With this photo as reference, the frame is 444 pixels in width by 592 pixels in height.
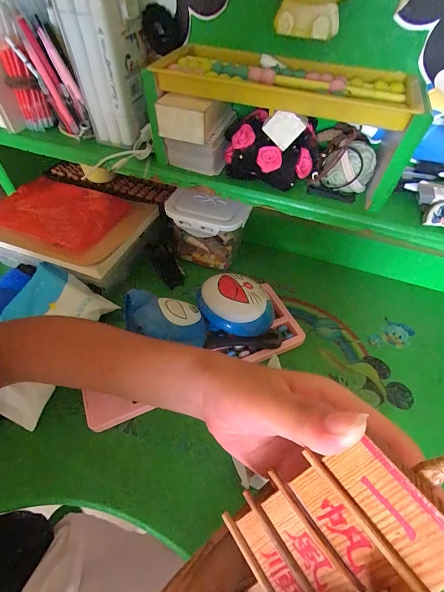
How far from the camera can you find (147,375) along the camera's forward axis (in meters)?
0.215

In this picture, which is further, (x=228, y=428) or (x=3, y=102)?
(x=3, y=102)

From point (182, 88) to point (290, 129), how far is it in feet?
0.358

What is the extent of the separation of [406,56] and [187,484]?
44.8 cm

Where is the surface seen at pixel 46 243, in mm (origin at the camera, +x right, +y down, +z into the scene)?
(-225, -67, 371)

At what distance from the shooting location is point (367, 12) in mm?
251

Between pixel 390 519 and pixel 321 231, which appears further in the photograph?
pixel 321 231

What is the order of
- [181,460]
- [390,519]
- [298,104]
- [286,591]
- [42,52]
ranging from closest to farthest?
1. [390,519]
2. [286,591]
3. [298,104]
4. [181,460]
5. [42,52]

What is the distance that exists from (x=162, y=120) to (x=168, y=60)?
0.054m

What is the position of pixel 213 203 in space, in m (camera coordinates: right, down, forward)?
(-0.011, -0.128, 0.403)

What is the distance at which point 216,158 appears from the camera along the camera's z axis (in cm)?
31.8

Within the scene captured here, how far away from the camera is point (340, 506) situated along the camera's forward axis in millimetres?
108

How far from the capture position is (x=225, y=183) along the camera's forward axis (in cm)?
32.2

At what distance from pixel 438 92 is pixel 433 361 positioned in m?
0.295

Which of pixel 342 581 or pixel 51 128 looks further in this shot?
pixel 51 128

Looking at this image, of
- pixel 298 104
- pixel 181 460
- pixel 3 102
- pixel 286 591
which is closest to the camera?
pixel 286 591

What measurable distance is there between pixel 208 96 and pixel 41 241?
270mm

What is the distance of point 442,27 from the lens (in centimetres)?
24.7

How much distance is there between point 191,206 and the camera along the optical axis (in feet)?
1.315

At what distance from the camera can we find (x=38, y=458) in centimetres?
28.6

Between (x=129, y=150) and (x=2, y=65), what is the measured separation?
19.7 cm

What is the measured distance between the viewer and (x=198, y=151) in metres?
0.314

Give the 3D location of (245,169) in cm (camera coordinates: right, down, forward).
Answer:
(2.6, -13.5, 31.0)
